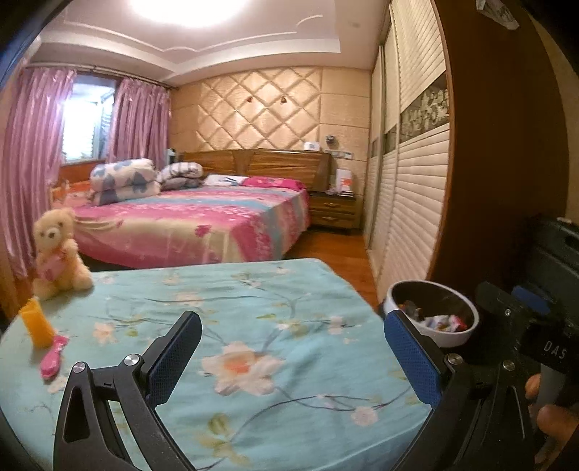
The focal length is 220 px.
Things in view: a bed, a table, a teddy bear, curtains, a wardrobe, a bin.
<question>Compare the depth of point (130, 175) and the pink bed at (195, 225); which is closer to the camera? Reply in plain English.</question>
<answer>The pink bed at (195, 225) is the nearer one.</answer>
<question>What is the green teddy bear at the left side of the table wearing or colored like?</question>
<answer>It's not green; it's beige and pink.</answer>
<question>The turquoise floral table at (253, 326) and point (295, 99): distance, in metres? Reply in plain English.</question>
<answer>Just about 2.77m.</answer>
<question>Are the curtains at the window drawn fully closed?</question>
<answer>No, the curtains are open, showing the window between them.</answer>
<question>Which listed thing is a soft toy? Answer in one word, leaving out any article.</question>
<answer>Bear</answer>
